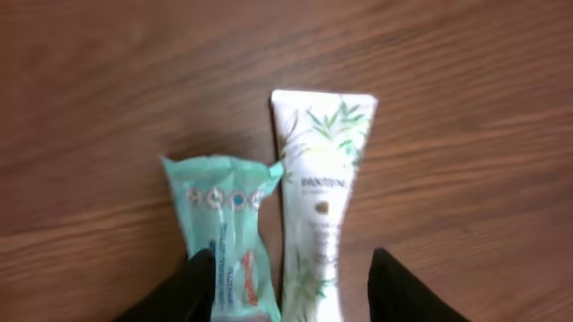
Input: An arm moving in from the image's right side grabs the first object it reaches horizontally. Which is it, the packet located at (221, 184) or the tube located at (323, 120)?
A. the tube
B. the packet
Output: A
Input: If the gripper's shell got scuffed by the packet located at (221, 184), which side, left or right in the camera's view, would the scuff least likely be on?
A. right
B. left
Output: A
